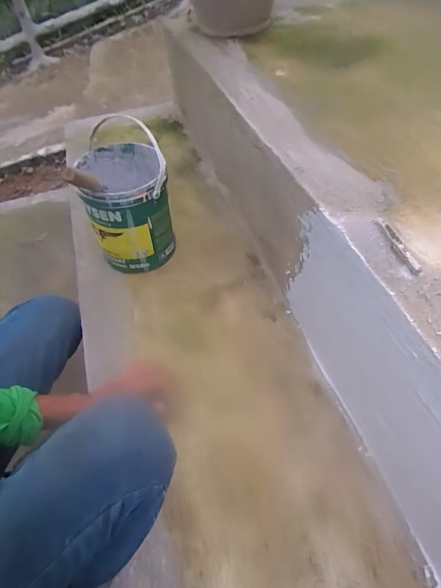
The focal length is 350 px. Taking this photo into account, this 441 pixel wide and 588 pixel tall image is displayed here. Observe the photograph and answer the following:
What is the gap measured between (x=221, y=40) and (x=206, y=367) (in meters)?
0.836

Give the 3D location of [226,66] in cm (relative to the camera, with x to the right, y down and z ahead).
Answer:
(1.4, -51.5, 81.3)

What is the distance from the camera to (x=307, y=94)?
0.722 meters

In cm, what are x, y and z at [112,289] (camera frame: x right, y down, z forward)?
(-22.0, -0.9, 72.2)

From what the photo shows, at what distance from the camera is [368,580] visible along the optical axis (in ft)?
1.397

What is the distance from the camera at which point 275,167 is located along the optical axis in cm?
58.5

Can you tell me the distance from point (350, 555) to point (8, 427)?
46.5cm

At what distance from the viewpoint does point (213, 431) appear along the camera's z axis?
1.792 ft

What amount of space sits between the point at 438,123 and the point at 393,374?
43.1 cm

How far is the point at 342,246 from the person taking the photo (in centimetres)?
44.6

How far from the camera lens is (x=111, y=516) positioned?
1.130 feet

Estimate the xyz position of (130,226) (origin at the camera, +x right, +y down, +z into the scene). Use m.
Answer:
(-0.166, -0.124, 0.657)

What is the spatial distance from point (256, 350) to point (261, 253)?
238 mm

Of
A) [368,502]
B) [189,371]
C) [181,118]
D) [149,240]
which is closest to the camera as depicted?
[368,502]

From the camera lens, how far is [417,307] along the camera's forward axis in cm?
36.8

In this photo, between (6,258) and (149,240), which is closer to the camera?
(149,240)

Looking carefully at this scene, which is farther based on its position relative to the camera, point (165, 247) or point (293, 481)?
point (165, 247)

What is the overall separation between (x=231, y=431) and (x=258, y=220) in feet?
1.555

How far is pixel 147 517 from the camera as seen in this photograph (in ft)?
1.227

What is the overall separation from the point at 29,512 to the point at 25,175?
84.95 inches

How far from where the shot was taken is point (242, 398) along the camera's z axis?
1.890 feet

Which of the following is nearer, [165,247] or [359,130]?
[359,130]

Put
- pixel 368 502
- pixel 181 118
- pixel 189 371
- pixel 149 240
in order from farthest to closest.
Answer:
pixel 181 118, pixel 149 240, pixel 189 371, pixel 368 502
